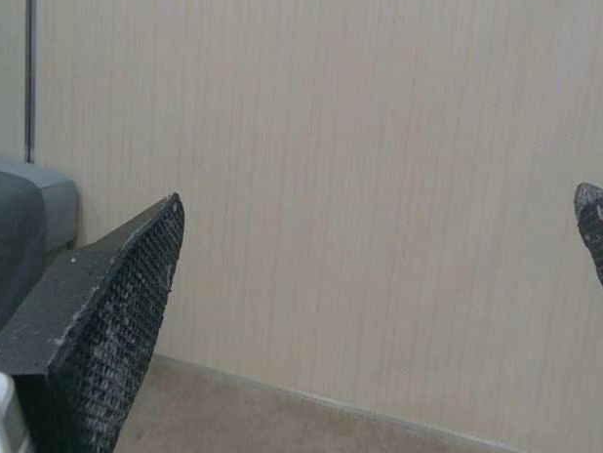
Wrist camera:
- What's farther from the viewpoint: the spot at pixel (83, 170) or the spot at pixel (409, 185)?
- Of the spot at pixel (83, 170) and the spot at pixel (409, 185), the more distant from the viewpoint is the spot at pixel (83, 170).
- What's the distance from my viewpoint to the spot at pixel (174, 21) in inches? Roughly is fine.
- The camera depth at the spot at pixel (174, 21) is 34 inches.
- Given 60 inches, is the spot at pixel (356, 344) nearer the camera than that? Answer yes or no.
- yes
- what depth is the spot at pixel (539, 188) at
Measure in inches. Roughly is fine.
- The distance between the lens and the spot at pixel (539, 188) is 30 inches.
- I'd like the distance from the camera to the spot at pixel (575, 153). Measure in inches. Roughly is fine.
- The range from the camera to the spot at pixel (575, 153) is 29 inches.
